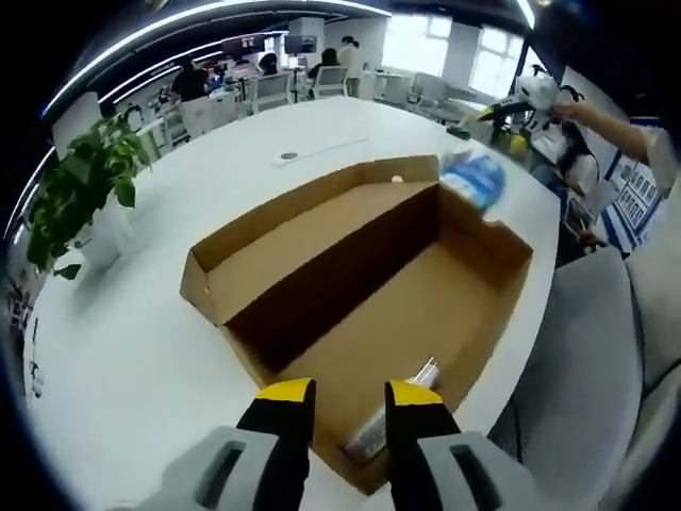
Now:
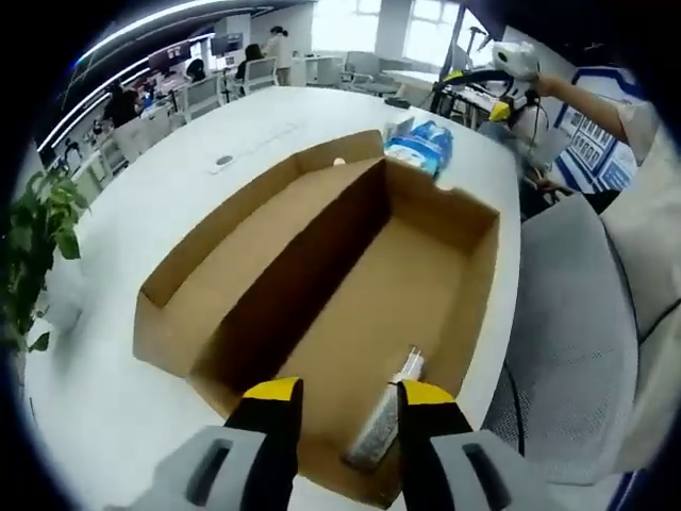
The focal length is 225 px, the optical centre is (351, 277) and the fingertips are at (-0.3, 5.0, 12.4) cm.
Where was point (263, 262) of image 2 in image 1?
[310, 253]
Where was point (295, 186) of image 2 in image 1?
[353, 193]
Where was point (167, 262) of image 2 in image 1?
[222, 232]
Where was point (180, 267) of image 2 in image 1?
[232, 240]
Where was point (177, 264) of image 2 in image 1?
[230, 237]
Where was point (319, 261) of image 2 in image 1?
[362, 264]
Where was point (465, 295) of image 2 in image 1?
[487, 321]
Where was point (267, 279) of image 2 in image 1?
[308, 271]
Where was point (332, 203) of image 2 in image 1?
[384, 215]
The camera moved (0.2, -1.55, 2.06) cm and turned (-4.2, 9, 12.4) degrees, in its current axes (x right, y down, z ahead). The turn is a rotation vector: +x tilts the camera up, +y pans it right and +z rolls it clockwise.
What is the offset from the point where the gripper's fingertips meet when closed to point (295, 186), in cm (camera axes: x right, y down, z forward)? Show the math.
Same point in image 1: (353, 193)
Lens distortion: small
Corrected for the turn = (353, 193) rotated by (4.2, -9, -12.4) degrees = (296, 178)
Disparity in y = 178 − 186 = -8 px, too small to triangulate
Depth by eye ≈ 28.7 cm
Right of the camera ≈ -7.8 cm
Down from the camera ≈ -12.6 cm
From the fingertips = (right, down, depth) − fingertips = (-7.8, -12.6, 28.7) − (-0.3, 5.0, 12.4) = (-7.5, -17.6, 16.3) cm
Between the fingers? no
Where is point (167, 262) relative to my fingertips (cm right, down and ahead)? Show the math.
Same point in image 1: (222, 232)
Lens distortion: too large to triangulate
Depth by eye ≈ 19.6 cm
Right of the camera ≈ -21.4 cm
Down from the camera ≈ -1.8 cm
From the fingertips = (right, down, depth) − fingertips = (-21.4, -1.8, 19.6) − (-0.3, 5.0, 12.4) = (-21.1, -6.8, 7.2) cm
Between the fingers? no
